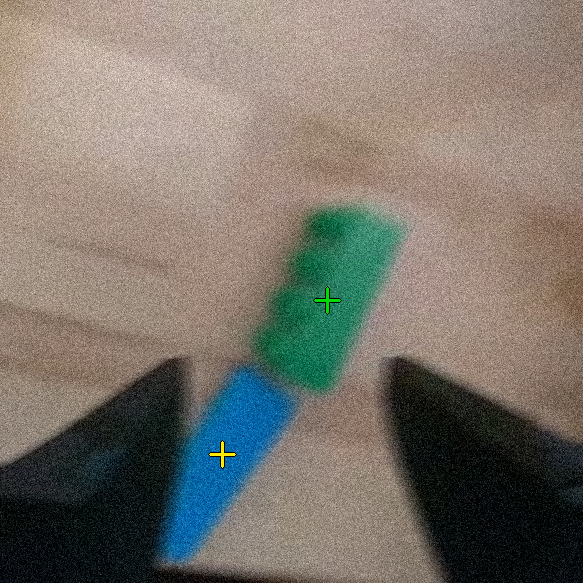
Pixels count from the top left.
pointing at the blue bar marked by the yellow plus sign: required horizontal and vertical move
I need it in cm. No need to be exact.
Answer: Left: 2 centimeters and down: 8 centimeters.
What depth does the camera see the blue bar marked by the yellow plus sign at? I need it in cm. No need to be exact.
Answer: 21 centimeters.
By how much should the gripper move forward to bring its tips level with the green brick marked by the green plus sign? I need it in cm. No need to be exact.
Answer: 7 centimeters.
